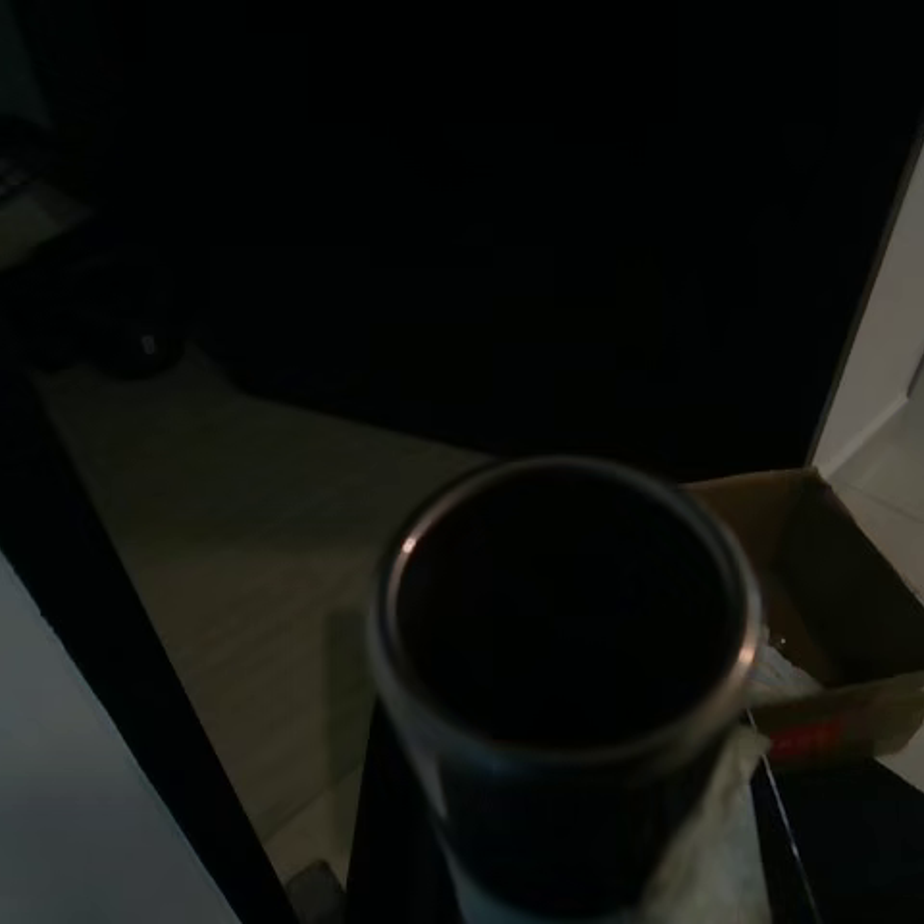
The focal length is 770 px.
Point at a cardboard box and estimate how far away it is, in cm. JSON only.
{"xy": [811, 534], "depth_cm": 89.7}
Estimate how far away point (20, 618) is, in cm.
27.2
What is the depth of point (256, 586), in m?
0.95
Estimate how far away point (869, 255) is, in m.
0.74
